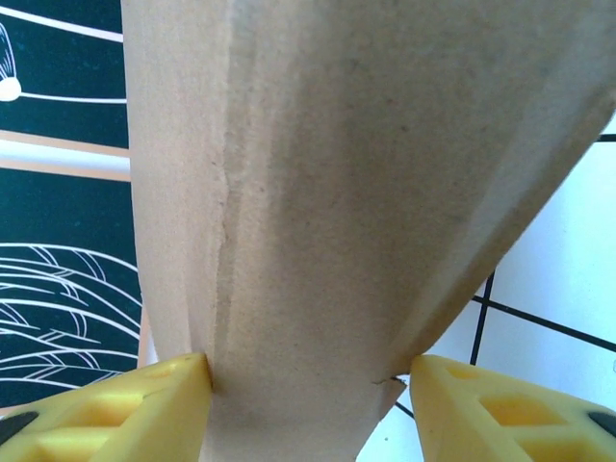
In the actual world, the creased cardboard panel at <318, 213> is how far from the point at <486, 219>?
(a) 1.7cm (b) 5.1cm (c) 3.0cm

c

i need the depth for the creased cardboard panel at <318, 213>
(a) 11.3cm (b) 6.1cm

b

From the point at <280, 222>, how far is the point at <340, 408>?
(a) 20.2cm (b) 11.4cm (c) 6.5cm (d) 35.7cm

c

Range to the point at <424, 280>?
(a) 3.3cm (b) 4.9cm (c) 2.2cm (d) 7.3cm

d

